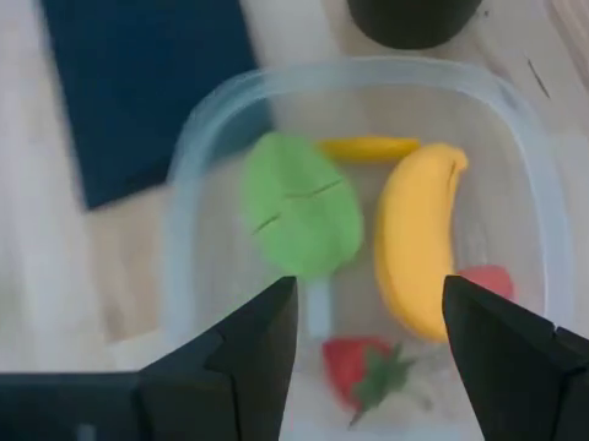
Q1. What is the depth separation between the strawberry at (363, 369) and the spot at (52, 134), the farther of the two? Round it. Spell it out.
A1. Ten centimetres.

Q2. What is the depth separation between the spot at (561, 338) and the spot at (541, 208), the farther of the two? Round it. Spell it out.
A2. Fourteen centimetres.

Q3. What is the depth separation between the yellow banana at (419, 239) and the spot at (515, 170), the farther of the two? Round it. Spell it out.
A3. Four centimetres.

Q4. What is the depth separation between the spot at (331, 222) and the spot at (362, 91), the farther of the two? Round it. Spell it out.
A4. Six centimetres.

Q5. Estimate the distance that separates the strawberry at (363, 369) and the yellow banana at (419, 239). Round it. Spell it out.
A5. Six centimetres.

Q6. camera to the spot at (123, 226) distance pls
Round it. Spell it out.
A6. Twenty-four centimetres.

